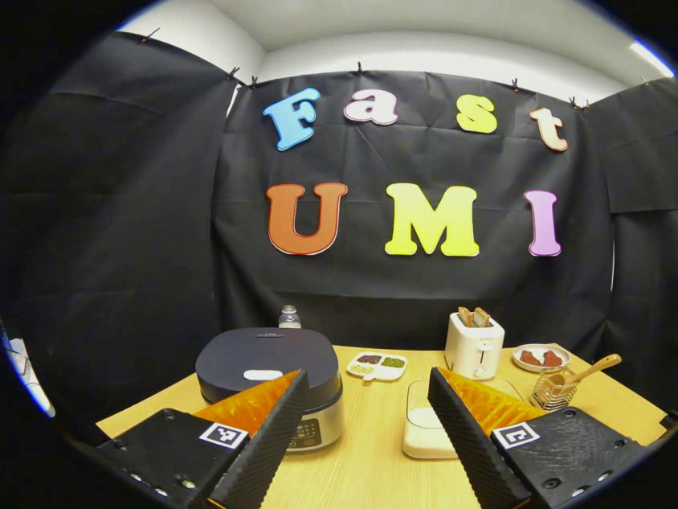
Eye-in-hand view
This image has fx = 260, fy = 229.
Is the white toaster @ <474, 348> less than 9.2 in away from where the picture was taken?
Nope.
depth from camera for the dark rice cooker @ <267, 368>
30.9 cm.
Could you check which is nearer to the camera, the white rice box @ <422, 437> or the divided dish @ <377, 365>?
The white rice box.
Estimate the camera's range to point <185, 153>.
79.4 cm.
